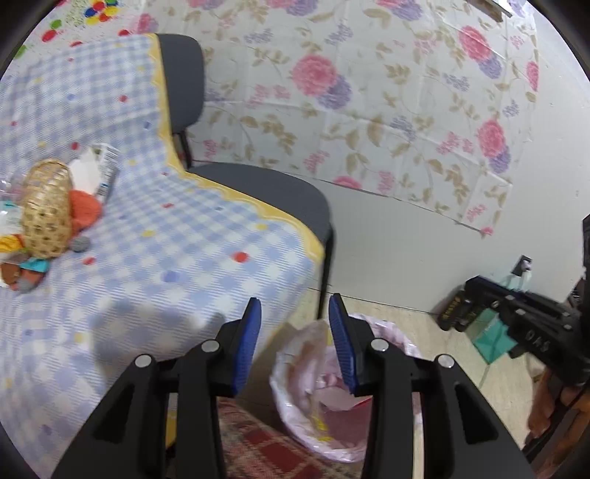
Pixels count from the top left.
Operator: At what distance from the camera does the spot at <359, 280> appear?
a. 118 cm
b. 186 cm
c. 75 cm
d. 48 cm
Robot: c. 75 cm
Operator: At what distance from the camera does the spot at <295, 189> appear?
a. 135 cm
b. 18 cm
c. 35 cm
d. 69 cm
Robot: c. 35 cm
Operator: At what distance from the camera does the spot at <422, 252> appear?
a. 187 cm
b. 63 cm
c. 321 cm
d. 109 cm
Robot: b. 63 cm
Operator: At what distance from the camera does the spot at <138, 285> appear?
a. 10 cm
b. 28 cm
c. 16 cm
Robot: c. 16 cm
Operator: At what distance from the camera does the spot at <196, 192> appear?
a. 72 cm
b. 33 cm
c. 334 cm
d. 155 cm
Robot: b. 33 cm
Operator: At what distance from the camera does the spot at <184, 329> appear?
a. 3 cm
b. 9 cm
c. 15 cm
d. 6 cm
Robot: c. 15 cm
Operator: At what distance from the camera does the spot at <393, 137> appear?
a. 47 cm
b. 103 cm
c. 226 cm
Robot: a. 47 cm
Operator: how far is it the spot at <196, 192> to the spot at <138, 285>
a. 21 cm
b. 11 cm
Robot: a. 21 cm
